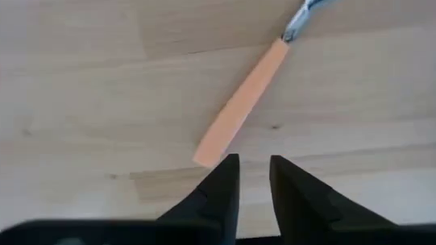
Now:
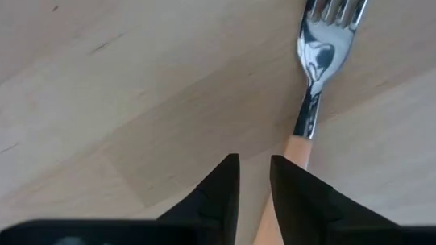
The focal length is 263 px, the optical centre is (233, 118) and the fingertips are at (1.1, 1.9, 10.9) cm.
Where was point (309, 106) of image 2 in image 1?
[298, 21]
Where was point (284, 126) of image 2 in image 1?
[276, 31]
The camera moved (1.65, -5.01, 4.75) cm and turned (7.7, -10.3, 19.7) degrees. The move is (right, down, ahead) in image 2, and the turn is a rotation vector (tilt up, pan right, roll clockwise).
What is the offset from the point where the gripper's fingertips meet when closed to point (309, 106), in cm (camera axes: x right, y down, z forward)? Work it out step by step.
In image 1: (298, 21)
Lens distortion: small
Without the rotation = (298, 21) rotated by (-7.7, 10.3, -19.7) degrees = (314, 31)
Shift in y = 31 - 106 = -75 px
Pixels from centre = 31 - 118 = -87 px
Depth = (focal length · move down - pixels from centre · move ahead) / shift = (263 · (-5.01) - (-87) · 4.75) / (-75) = (-1317.63 - (-413.25)) / (-75) = -904.38 / (-75) = 12.1 cm
Right of the camera = (x - centre x) · depth / focal length = (309 - 233) · 12.1 / 263 = 3.5 cm
Down from the camera = (y - centre y) · depth / focal length = (106 - 118) · 12.1 / 263 = -0.6 cm
Offset = (right, down, depth) - fingertips = (3.5, -0.6, 12.1) - (1.1, 1.9, 10.9) = (2.4, -2.5, 1.2) cm
Would closing now pinch that exact spot? no
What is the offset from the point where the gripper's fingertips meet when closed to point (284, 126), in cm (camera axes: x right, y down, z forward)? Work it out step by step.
In image 1: (276, 31)
Lens distortion: small
Without the rotation = (276, 31) rotated by (-7.7, 10.3, -19.7) degrees = (296, 49)
Shift in y = 49 - 126 = -77 px
Pixels from centre = 49 - 118 = -69 px
Depth = (focal length · move down - pixels from centre · move ahead) / shift = (263 · (-5.01) - (-69) · 4.75) / (-77) = (-1317.63 - (-327.75)) / (-77) = -989.88 / (-77) = 12.9 cm
Right of the camera = (x - centre x) · depth / focal length = (284 - 233) · 12.9 / 263 = 2.5 cm
Down from the camera = (y - centre y) · depth / focal length = (126 - 118) · 12.9 / 263 = 0.4 cm
Offset = (right, down, depth) - fingertips = (2.5, 0.4, 12.9) - (1.1, 1.9, 10.9) = (1.4, -1.5, 2.0) cm
Would closing now pinch that exact spot? no
